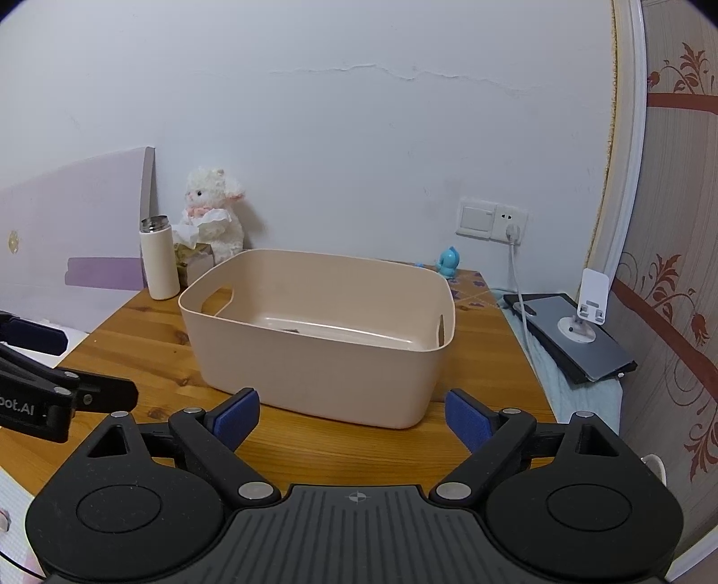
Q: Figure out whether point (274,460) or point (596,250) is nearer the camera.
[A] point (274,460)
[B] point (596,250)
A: A
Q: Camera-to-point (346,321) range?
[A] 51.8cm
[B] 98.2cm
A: A
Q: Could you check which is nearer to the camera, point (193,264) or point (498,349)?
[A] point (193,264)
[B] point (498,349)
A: B
